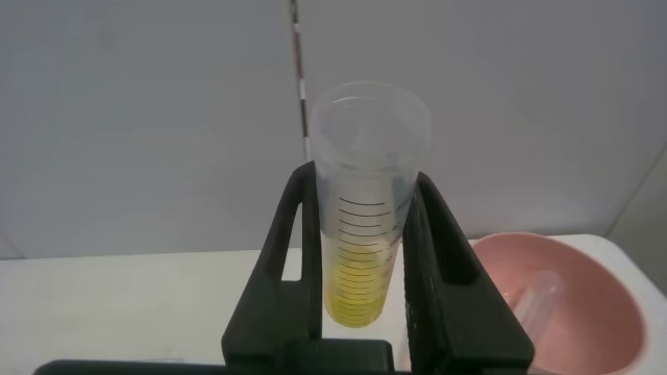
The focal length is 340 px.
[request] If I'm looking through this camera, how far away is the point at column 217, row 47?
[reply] The camera is 0.297 m from the point at column 217, row 47.
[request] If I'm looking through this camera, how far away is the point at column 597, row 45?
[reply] The camera is 0.306 m from the point at column 597, row 45.
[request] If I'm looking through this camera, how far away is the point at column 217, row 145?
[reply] The camera is 0.356 m from the point at column 217, row 145.
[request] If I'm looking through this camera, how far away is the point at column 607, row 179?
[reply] The camera is 0.401 m from the point at column 607, row 179.
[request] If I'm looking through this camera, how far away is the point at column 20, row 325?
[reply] The camera is 0.375 m from the point at column 20, row 325.
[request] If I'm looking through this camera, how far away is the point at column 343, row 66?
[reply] The camera is 0.311 m from the point at column 343, row 66.
